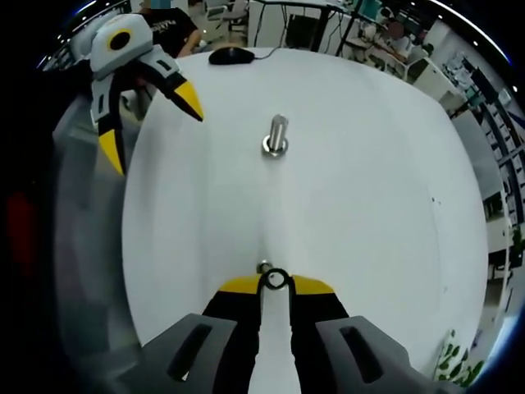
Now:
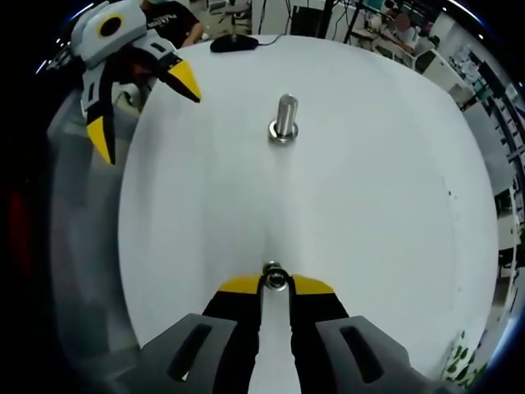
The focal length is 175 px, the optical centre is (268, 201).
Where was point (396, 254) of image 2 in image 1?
[381, 258]
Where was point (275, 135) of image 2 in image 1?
[267, 150]
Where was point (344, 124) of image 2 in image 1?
[333, 138]
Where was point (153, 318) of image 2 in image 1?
[154, 317]
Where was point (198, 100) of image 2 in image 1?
[201, 119]
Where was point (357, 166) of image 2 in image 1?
[343, 177]
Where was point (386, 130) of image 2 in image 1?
[373, 143]
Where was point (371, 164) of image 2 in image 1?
[357, 175]
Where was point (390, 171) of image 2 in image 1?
[376, 182]
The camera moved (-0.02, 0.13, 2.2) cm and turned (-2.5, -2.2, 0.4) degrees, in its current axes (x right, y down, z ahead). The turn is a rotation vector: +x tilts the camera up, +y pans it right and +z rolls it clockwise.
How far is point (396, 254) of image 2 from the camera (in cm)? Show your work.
Same point in image 1: (381, 258)
Lens distortion: too large to triangulate
Depth by eye ~ 18.0 cm
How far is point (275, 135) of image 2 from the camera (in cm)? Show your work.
Same point in image 1: (267, 150)
Lens distortion: small
With the camera's turn undone = (267, 150) rotated by (2.5, 2.2, -0.4) degrees = (273, 142)
Shift in y = 142 - 135 = 7 px, too small to triangulate
Depth by eye ~ 19.7 cm
